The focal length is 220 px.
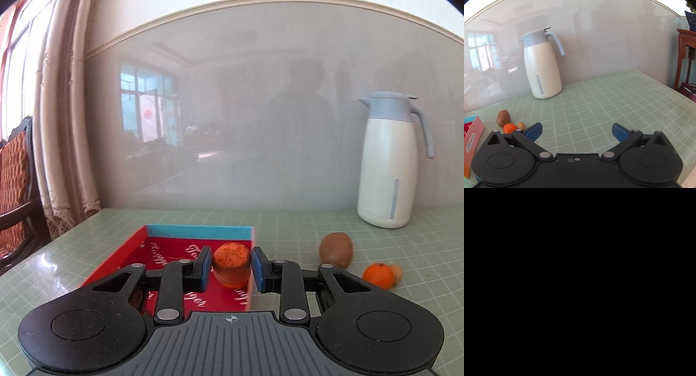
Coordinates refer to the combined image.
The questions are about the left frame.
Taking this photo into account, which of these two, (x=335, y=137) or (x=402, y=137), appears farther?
(x=335, y=137)

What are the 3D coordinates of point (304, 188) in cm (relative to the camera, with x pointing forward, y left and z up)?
(47.5, -16.5, 2.6)

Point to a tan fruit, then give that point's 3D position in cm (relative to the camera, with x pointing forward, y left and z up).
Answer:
[398,272], at (19.7, -20.4, -8.9)

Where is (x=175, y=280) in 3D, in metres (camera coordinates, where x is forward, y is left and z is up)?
(0.083, 0.023, -0.033)

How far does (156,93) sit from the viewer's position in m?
0.483

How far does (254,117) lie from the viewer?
0.454 m

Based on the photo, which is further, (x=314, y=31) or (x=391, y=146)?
(x=314, y=31)

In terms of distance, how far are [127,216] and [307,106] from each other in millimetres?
493

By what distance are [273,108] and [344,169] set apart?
21.0 cm

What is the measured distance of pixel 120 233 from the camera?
0.402 meters

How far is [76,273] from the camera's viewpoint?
267 millimetres

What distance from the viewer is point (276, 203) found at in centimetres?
50.0

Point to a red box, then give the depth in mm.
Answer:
(122, 261), 240 mm

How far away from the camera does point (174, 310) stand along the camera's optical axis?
0.063 m

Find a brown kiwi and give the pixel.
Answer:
(337, 250)

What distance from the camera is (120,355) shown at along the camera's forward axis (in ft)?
0.128

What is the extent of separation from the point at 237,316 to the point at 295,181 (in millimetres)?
446

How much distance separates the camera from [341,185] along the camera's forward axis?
451mm

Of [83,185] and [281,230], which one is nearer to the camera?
[281,230]

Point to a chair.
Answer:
(14,185)

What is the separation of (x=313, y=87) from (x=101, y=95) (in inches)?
23.06
